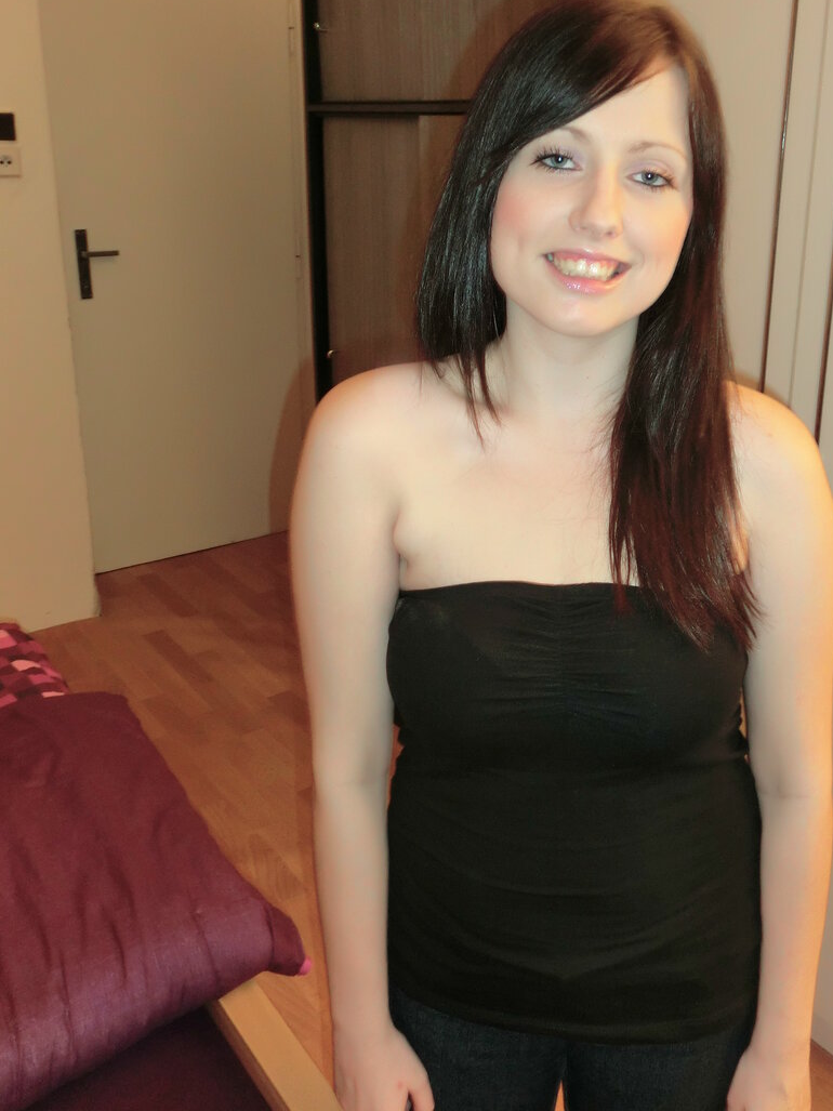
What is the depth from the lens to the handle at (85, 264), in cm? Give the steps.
Edges: (85, 229), (85, 301)
Real span across the view ~ 22.9 cm
Span in the image = 301 - 229 = 72 px
Focal length ~ 1050 px
Depth = focal length * real span / span in the image = 1050 * 22.9 / 72 = 334.0 cm
